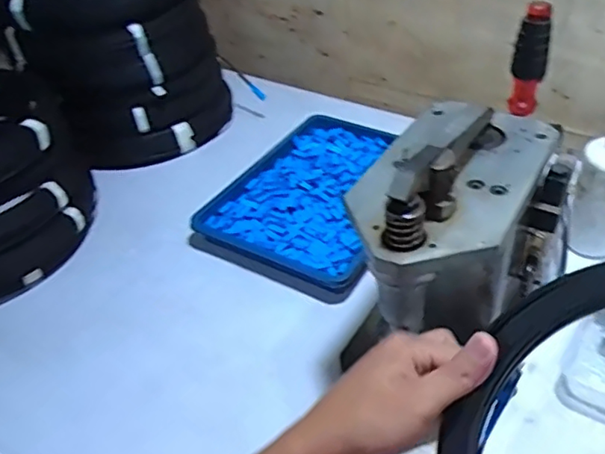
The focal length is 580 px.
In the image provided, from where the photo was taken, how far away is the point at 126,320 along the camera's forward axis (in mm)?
686

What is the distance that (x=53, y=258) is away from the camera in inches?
29.08

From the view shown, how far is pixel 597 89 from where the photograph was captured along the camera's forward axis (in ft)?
2.90

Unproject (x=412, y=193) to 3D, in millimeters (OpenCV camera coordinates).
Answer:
(78, -24, 405)

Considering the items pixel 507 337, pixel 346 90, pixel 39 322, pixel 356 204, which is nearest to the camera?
pixel 507 337

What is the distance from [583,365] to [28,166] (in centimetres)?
64.2

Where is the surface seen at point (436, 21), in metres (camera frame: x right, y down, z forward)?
(0.232, -0.355, 0.982)

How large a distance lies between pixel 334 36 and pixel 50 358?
0.77 meters

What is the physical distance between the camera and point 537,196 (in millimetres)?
553

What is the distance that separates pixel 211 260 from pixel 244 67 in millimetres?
614

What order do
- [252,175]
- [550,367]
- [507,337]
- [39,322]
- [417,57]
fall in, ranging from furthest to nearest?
[417,57], [252,175], [39,322], [550,367], [507,337]

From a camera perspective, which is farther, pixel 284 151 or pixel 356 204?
pixel 284 151

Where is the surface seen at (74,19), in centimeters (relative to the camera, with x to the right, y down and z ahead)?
(-29.8, -27.4, 79.5)

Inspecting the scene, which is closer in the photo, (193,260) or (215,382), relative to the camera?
(215,382)

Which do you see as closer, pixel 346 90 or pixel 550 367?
pixel 550 367

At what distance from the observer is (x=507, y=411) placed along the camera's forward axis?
1.803ft

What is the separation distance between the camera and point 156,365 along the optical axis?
65.0 centimetres

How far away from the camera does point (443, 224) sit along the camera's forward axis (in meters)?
0.44

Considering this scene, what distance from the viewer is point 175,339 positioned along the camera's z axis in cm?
67.3

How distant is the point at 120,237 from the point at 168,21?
0.31 meters

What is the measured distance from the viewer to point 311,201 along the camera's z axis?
0.82m

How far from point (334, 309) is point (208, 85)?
0.47 metres

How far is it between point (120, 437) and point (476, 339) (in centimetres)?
40.5
